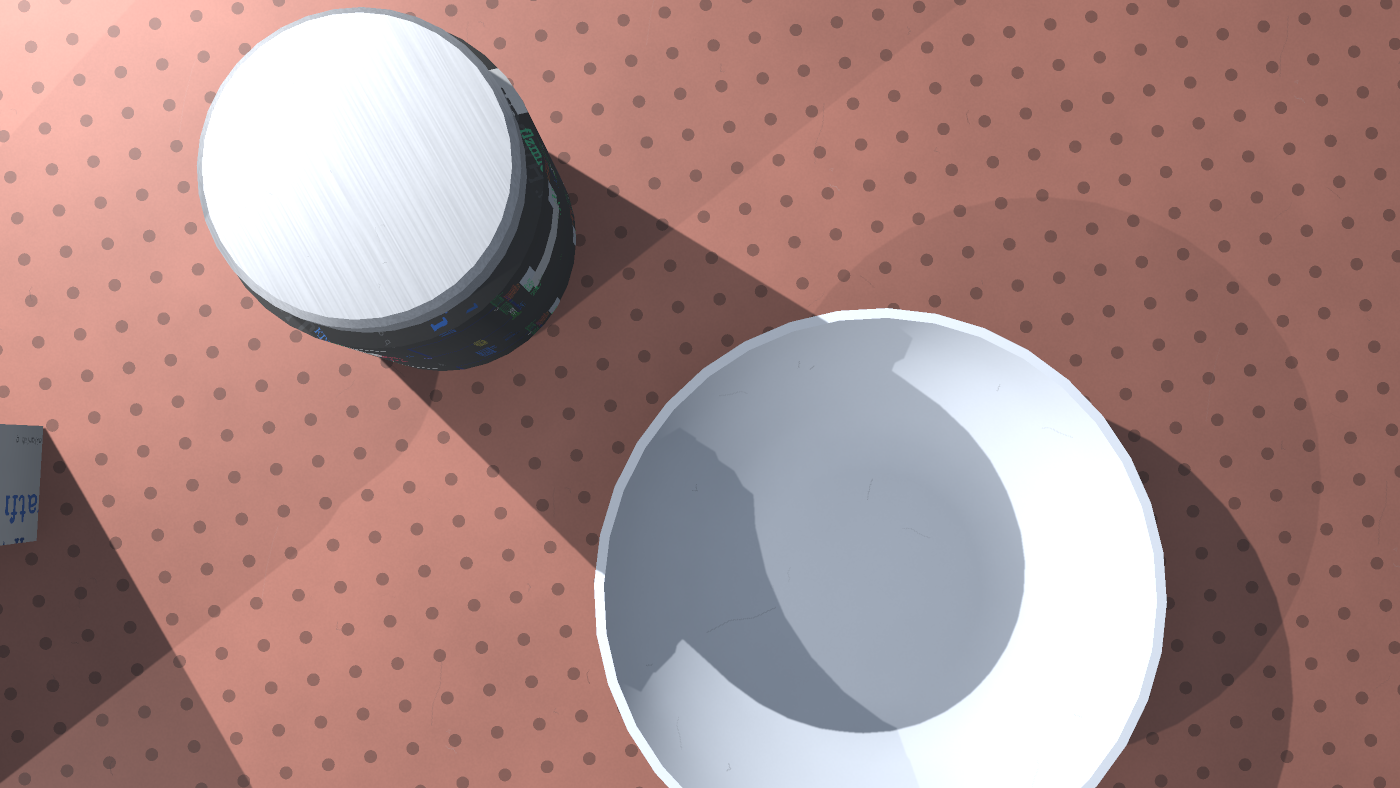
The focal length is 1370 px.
Query: If you measured from the camera, would the jar at [386, 191] or the bowl at [880, 567] be closer? Reply in plain English.
Result: The nearer to the camera, of the jar at [386, 191] and the bowl at [880, 567], is the jar.
Query: How far is the surface at [1025, 409] from where the picture was taken? Reply in plain English.
Result: The depth of the surface at [1025, 409] is 17.0 inches.
Query: What is the Euclidean distance between the surface at [927, 390] and the surface at [1107, 765]? Reply in plain English.
Result: Going straight from the surface at [927, 390] to the surface at [1107, 765] covers 5.0 inches.
Query: What's the depth to the surface at [838, 563]? Reply in plain English.
Result: From where the picture was taken, the surface at [838, 563] is about 17.6 inches away.
Query: Give the 3D distance separating the jar at [386, 191] and the bowl at [880, 567]. Reply in plain English.
Result: Taking depth into account, the jar at [386, 191] and the bowl at [880, 567] are 8.1 inches apart.
Query: In this picture, how far from the camera is the surface at [1029, 535]? Reply in plain English.
Result: In this image, the depth of the surface at [1029, 535] is roughly 17.4 inches.
Query: How far from the surface at [459, 356] is the surface at [838, 563]? Reply in plain English.
Result: Straight-line distance, the surface at [838, 563] to the surface at [459, 356]: 5.5 inches.
Query: What's the depth to the surface at [1107, 765]? Reply in plain English.
Result: The distance between the lens and the surface at [1107, 765] is 16.3 inches.
